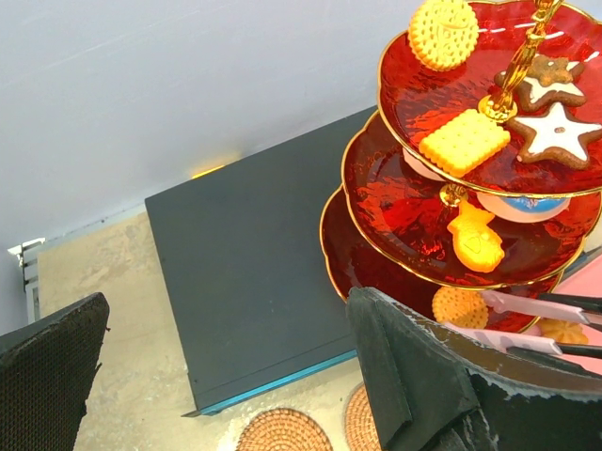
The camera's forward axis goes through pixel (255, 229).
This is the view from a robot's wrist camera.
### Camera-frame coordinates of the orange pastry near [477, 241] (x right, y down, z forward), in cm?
(17.6, 1.0, 31.7)

